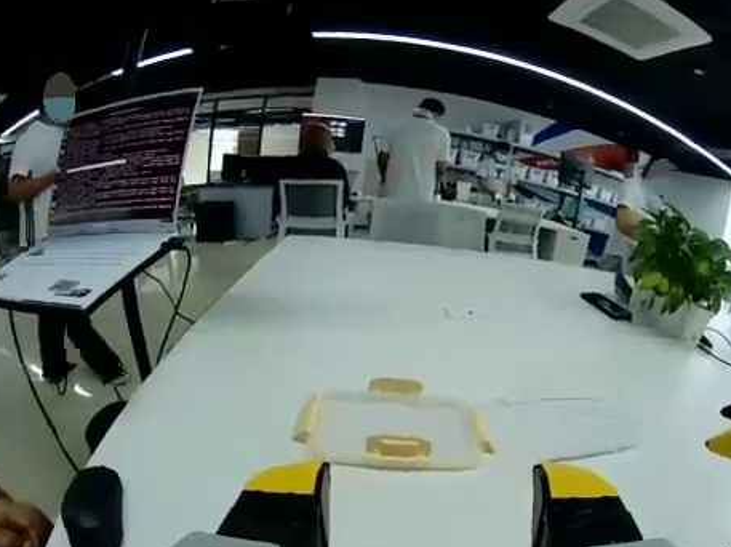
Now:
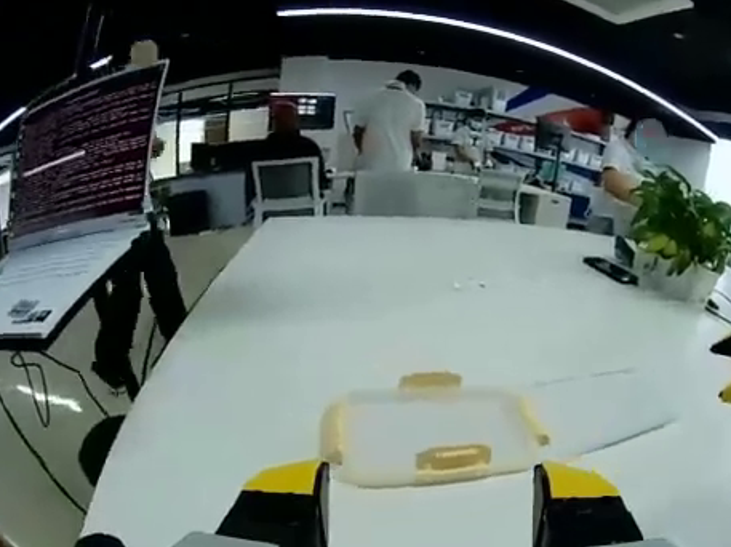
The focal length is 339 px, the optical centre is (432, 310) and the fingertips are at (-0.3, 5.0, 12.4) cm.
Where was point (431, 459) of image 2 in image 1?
[378, 444]
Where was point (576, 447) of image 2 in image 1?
[520, 457]
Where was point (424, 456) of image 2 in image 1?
[373, 440]
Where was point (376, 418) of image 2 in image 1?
[344, 412]
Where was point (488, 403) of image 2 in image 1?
[446, 412]
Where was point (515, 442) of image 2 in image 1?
[463, 445]
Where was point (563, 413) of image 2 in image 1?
[516, 428]
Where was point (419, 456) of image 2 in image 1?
[369, 440]
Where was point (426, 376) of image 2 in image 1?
[391, 382]
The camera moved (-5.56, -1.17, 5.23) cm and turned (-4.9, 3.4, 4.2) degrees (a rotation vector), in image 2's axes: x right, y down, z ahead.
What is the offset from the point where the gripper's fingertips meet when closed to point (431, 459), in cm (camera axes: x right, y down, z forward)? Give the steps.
In image 1: (378, 444)
Lens distortion: small
Corrected for the turn = (378, 444) rotated by (4.9, -3.4, -4.2) degrees = (368, 417)
Parallax in x = 368 − 431 = -63 px
Pixels from centre = 368 − 432 = -64 px
Depth = (focal length × move right − pixels from centre × move ahead) ÷ parallax = (339 × (-5.56) − (-64) × 5.23) ÷ (-63) = (-1884.84 − (-334.72)) ÷ (-63) = -1550.12 ÷ (-63) = 24.6 cm
Right of the camera ≈ -0.1 cm
Down from the camera ≈ 11.7 cm
From the fingertips = (right, down, depth) − fingertips = (-0.1, 11.7, 24.6) − (-0.3, 5.0, 12.4) = (0.2, 6.7, 12.2) cm
Would closing now pinch that exact spot? no
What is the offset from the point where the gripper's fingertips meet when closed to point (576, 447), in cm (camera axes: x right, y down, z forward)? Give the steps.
In image 1: (520, 457)
Lens distortion: too large to triangulate
Estimated depth ≈ 29.0 cm
Right of the camera ≈ 14.0 cm
Down from the camera ≈ 13.4 cm
From the fingertips = (right, down, depth) − fingertips = (14.0, 13.4, 29.0) − (-0.3, 5.0, 12.4) = (14.3, 8.4, 16.6) cm
Would closing now pinch that exact spot? no
